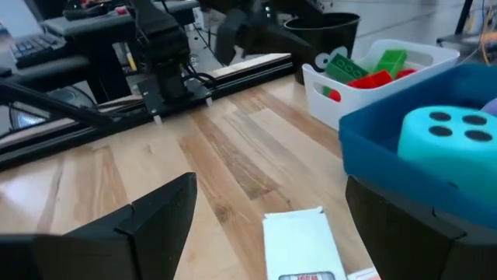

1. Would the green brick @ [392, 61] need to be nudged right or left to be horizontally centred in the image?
Left
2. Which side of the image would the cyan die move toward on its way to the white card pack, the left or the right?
Left
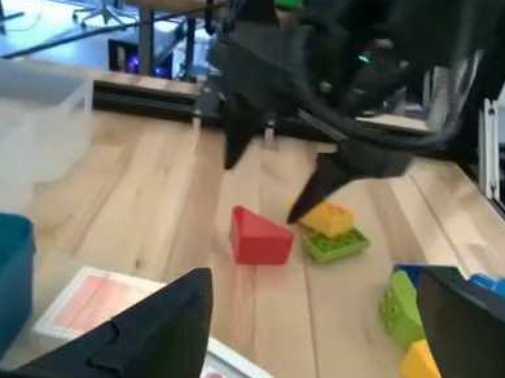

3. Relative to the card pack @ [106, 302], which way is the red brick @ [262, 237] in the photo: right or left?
Right
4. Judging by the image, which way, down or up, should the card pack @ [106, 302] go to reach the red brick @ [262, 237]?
Up
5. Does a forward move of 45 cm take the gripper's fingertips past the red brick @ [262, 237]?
Yes
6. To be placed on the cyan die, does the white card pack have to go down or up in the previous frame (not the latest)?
Up
